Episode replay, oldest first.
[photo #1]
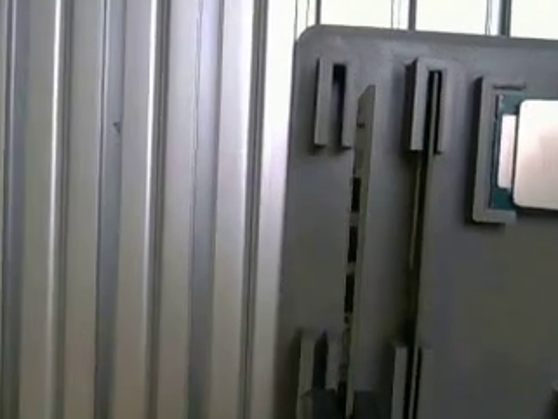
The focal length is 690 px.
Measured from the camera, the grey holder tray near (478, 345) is 28.1 cm away.
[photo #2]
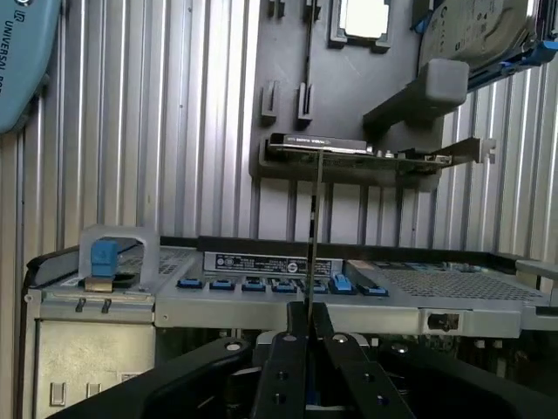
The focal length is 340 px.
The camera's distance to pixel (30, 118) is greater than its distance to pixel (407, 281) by 6.7 cm.
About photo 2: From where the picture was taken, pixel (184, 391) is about 8.7 cm away.
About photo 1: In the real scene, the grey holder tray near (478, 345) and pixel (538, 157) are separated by 8.0 cm, point to point.
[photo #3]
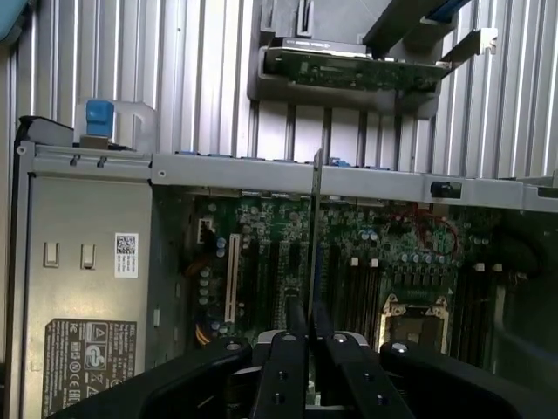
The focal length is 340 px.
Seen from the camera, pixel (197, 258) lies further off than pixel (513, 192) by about 6.9 cm.
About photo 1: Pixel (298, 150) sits 28.3 cm from the camera.
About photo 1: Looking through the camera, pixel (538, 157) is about 26.5 cm away.
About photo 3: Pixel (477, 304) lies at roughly 37.0 cm from the camera.
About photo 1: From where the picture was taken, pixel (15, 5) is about 28.7 cm away.
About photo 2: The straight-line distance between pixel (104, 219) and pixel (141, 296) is 19.1 cm.
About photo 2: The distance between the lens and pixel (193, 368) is 9.0 cm.
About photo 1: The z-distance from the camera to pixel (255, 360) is 28.9 cm.
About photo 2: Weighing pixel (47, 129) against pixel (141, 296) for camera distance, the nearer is pixel (141, 296).
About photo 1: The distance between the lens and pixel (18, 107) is 28.8 cm.
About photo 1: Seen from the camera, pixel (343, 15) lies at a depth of 28.4 cm.
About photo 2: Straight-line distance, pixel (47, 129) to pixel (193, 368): 35.5 cm.
